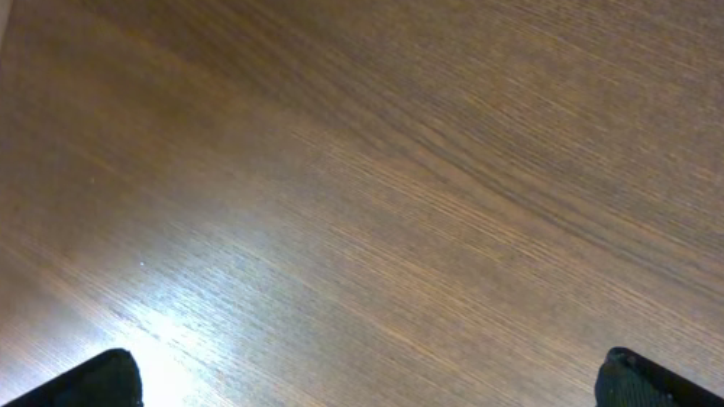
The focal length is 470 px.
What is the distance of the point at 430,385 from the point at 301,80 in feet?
0.689

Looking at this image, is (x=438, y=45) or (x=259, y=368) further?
(x=259, y=368)

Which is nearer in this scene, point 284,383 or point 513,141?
point 513,141

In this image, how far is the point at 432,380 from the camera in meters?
0.296

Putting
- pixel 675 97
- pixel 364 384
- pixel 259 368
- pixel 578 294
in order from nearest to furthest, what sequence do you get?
pixel 675 97 → pixel 578 294 → pixel 364 384 → pixel 259 368

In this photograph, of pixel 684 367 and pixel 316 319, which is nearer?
pixel 684 367

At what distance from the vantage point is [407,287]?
0.963 feet

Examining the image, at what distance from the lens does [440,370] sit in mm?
294

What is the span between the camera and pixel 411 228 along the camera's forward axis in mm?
288

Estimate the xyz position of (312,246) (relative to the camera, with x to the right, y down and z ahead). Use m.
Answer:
(-0.033, 0.029, 0.310)

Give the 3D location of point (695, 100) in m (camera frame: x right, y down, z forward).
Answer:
(0.172, -0.053, 0.236)

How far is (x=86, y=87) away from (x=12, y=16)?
0.280 feet

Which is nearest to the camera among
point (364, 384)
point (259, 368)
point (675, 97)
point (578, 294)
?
point (675, 97)

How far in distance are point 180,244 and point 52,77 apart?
0.161m

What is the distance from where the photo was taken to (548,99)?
257 mm

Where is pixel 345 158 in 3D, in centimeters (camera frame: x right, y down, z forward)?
(-1.0, -2.8, 29.5)

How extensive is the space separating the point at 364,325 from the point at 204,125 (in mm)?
172

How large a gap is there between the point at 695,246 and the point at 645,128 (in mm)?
69

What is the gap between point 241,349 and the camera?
1.103 ft

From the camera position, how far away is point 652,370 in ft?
0.261

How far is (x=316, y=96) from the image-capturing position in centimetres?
29.6

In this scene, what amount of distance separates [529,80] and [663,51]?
67 mm

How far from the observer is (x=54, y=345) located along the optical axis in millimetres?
391
